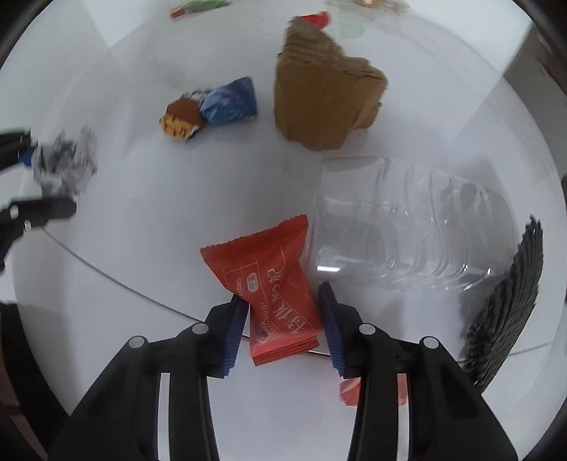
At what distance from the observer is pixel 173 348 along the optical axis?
62mm

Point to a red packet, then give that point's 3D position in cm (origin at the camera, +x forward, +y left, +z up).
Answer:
(272,283), at (10.1, 0.5, -2.3)

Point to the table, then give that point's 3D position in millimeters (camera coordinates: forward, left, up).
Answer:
(141,248), at (142, 108, -12)

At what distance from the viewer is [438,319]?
4.67 inches

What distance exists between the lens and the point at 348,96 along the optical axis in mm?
89

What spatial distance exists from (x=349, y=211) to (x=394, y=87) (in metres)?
0.17

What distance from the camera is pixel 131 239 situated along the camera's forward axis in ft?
0.47

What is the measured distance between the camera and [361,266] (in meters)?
0.13

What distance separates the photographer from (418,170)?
147 millimetres

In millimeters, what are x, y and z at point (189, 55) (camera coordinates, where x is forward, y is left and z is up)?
(207, 130, 246)

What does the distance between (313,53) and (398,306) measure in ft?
0.51

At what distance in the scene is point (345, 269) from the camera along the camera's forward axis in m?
0.13

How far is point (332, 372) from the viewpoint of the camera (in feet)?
0.38

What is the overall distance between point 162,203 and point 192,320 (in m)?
0.09

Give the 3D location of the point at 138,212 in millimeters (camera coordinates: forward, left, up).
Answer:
(149, 117, 17)

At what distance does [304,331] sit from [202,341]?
0.162 ft

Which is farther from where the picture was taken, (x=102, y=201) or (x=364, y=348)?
(x=102, y=201)

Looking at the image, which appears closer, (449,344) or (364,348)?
(364,348)

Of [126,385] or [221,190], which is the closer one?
[126,385]
